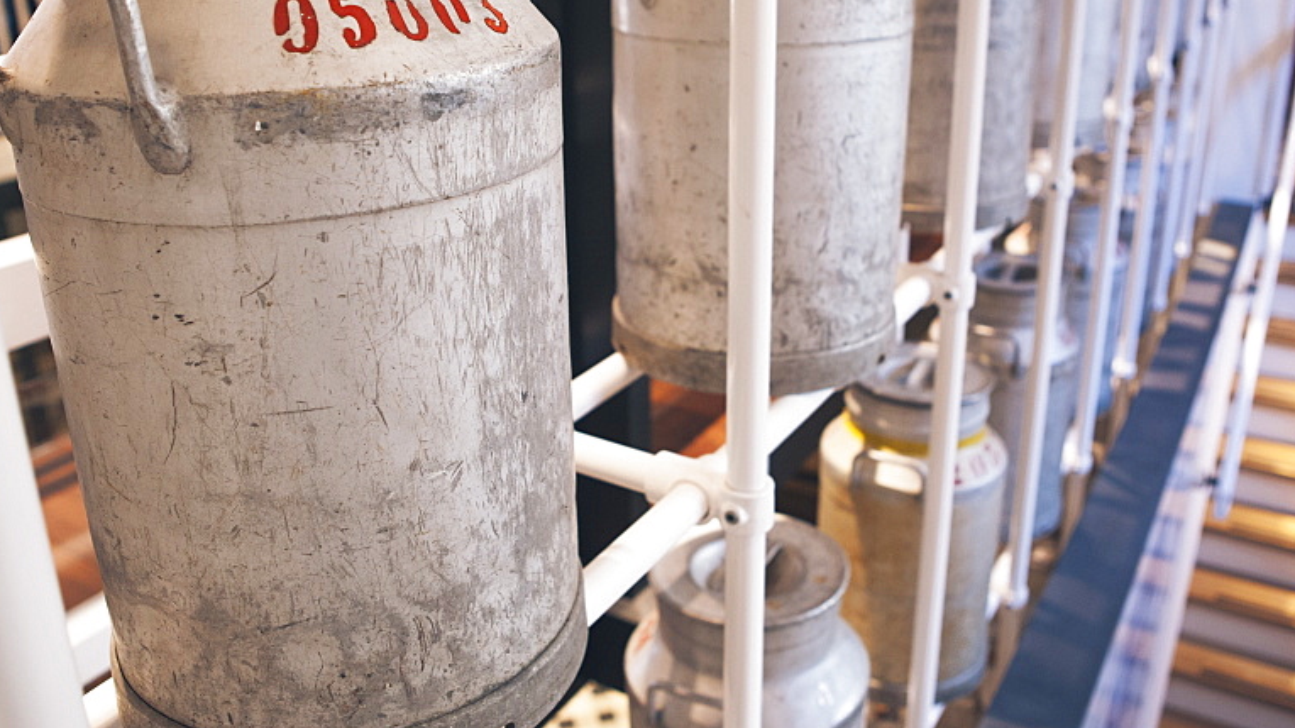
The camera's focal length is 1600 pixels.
- Estimate the camera's range to pixel column 87, row 129.
Options: 1.8 metres | 3.3 metres | 1.0 metres | 5.9 metres
- 1.0 metres
- Estimate the camera's range to the white vertical pole @ column 1160, row 60.
Options: 10.6 metres | 4.8 metres | 3.2 metres | 7.1 metres
- 3.2 metres
- Determine whether the small metal can @ column 894, row 515 is positioned farther from the camera than the large milk churn in foreground @ column 811, row 110.
Options: No | Yes
- Yes
- Relative to the camera, is pixel column 1277, row 434 farther off than pixel column 154, row 469?
Options: No | Yes
- Yes
- How far back from the lens is pixel column 1270, row 441?
Options: 0.7 metres | 2.5 metres | 4.8 metres | 1.3 metres
- 4.8 metres
